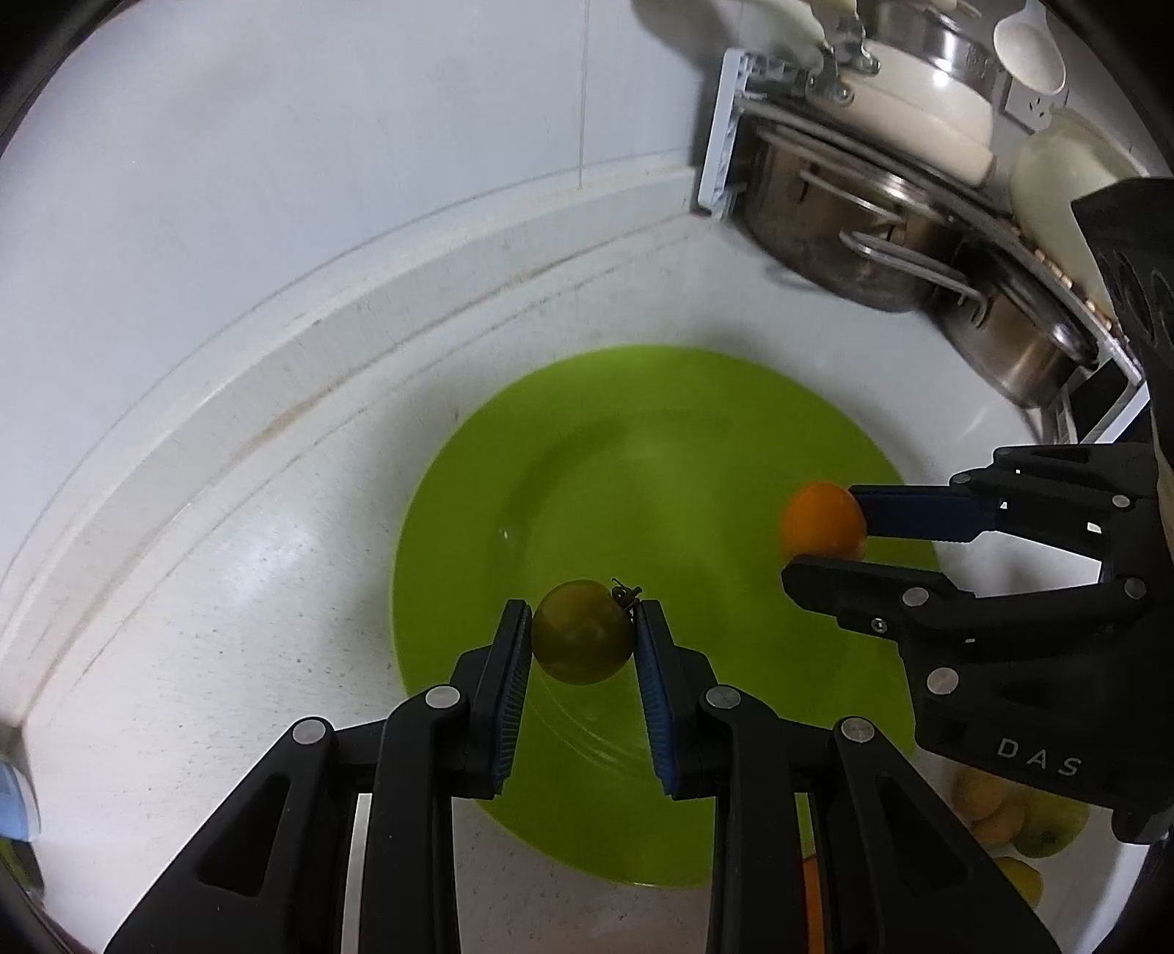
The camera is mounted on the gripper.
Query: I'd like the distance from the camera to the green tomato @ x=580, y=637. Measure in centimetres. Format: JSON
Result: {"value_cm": 10.7}
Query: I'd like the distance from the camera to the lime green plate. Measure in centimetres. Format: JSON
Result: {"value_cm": 18.7}
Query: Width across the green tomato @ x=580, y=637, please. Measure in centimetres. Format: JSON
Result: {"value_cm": 2.6}
